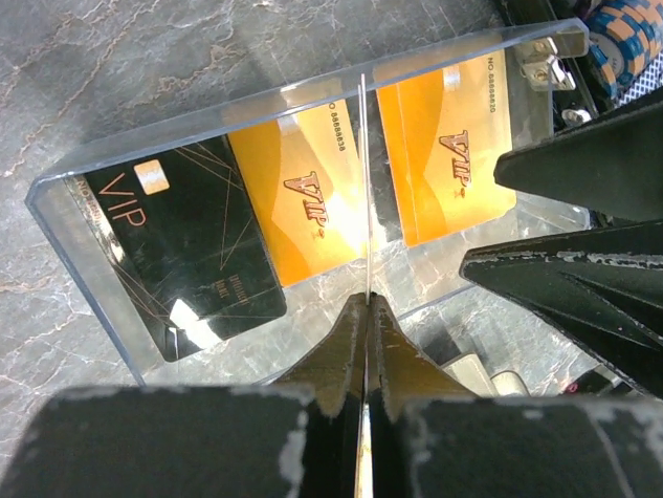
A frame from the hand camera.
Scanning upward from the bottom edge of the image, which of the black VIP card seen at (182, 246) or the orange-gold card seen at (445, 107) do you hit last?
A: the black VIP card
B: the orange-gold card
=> B
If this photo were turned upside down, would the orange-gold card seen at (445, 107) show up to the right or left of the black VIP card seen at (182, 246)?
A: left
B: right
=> A
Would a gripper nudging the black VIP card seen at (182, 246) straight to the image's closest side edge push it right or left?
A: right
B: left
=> B
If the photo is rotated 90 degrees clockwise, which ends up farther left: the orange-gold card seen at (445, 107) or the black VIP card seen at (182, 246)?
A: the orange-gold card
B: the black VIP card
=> B
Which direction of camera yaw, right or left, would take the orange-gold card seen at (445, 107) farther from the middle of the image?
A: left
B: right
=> A
